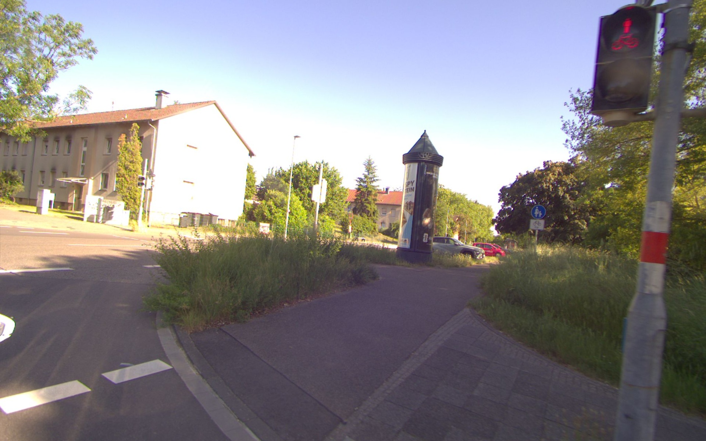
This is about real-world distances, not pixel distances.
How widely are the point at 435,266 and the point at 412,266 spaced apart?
1.20 metres

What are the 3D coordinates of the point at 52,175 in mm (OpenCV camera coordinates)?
(-27644, -4844, 33230)

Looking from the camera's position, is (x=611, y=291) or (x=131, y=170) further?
(x=131, y=170)

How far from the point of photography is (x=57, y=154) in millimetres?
33056

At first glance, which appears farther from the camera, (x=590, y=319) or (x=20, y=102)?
(x=20, y=102)

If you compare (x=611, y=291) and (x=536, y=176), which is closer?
(x=611, y=291)

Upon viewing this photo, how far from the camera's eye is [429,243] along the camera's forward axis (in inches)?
587

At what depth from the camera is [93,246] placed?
1128cm

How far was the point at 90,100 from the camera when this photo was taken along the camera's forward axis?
23.4 m

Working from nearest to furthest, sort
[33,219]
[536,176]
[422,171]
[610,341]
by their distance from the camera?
[610,341], [422,171], [33,219], [536,176]

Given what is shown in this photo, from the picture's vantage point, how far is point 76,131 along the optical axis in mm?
30921

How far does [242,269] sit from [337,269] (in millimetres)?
2084

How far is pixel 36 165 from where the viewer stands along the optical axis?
34.3 meters

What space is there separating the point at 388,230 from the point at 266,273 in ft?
214

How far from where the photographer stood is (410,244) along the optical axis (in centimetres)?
1478

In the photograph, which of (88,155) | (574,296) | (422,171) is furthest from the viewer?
(88,155)

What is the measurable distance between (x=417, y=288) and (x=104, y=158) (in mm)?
30946

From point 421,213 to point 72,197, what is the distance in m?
31.0

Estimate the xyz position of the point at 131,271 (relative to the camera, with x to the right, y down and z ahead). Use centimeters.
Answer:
(-498, 87, 810)

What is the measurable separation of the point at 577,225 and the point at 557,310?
38088mm

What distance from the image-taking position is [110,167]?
94.5 feet

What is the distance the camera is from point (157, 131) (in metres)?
26.3

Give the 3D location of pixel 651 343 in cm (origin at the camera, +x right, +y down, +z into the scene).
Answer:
(402, 147, 491)
